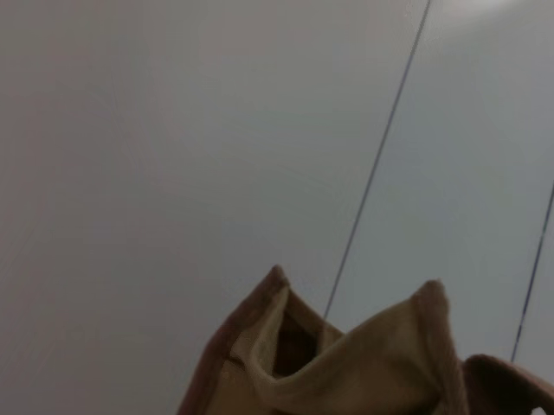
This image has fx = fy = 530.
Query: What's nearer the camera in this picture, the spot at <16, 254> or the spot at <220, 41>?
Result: The spot at <16, 254>
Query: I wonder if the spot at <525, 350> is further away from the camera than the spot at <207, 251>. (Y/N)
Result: Y
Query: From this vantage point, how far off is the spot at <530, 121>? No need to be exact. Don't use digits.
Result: Eighty-two centimetres
